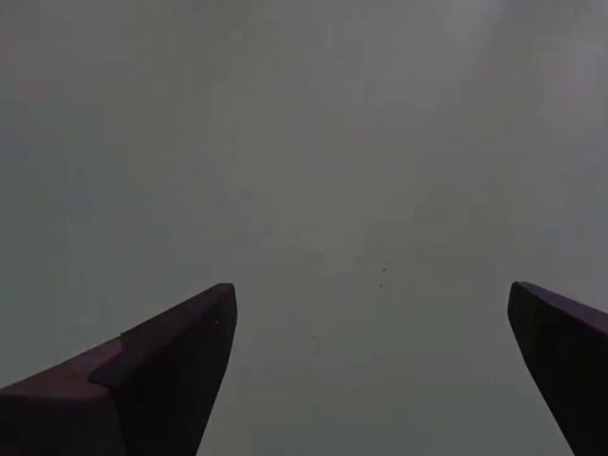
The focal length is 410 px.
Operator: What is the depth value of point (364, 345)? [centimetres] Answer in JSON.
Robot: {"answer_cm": 17.2}
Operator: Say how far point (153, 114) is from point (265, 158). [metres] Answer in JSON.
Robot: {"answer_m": 0.079}
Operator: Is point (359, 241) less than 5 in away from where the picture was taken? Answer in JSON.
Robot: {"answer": false}
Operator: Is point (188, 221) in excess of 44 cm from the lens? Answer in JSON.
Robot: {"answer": false}
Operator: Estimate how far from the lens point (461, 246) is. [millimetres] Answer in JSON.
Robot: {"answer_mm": 191}
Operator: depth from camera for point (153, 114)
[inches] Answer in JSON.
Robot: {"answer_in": 10.0}
